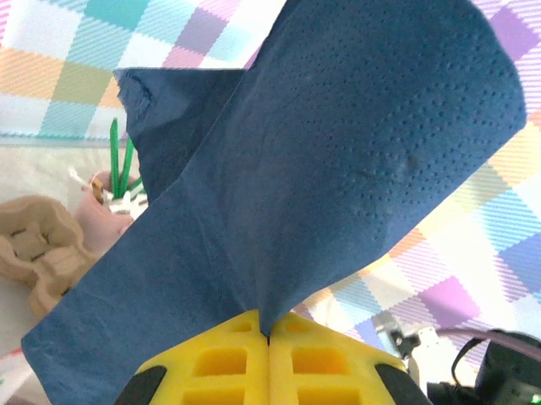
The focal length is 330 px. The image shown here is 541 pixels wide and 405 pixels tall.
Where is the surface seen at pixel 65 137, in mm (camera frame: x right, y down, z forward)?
(-414, -138, 681)

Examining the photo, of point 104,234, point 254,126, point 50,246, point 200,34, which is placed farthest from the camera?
point 200,34

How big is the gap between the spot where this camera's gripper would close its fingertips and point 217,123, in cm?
6.4

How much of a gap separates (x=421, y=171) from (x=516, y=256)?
0.694 m

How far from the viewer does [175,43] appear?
64.9 centimetres

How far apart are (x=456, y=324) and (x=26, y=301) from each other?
762mm

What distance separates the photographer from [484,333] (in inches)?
12.17

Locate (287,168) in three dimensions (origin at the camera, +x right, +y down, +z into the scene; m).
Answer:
(0.005, -0.008, 0.079)

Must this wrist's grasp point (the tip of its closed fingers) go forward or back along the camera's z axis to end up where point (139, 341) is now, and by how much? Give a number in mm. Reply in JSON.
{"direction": "forward", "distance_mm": 49}

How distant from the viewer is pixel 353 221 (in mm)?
68

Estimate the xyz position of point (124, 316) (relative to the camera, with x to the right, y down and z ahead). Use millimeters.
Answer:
(-61, 49, 142)

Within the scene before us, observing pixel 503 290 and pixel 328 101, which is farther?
pixel 503 290

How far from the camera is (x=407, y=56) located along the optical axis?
0.064 m

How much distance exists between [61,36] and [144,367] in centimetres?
61.4

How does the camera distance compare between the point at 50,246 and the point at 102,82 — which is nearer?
the point at 50,246

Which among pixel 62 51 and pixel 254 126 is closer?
pixel 254 126

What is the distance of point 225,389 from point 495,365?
12.81 inches

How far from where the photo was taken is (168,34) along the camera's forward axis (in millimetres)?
621

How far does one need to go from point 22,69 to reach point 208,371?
639 millimetres

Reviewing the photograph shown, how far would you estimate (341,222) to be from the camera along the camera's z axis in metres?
0.069

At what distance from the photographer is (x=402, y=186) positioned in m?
0.065

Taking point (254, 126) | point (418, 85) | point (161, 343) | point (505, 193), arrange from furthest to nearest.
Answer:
point (505, 193) > point (161, 343) > point (254, 126) > point (418, 85)

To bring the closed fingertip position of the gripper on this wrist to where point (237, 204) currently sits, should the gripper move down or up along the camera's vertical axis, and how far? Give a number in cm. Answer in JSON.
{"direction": "up", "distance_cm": 3.5}

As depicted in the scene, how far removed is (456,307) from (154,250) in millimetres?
715

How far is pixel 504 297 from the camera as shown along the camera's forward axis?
619mm

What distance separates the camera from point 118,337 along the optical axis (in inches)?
5.78

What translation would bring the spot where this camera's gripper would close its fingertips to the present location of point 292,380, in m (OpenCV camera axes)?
(0.004, -0.004, -0.035)
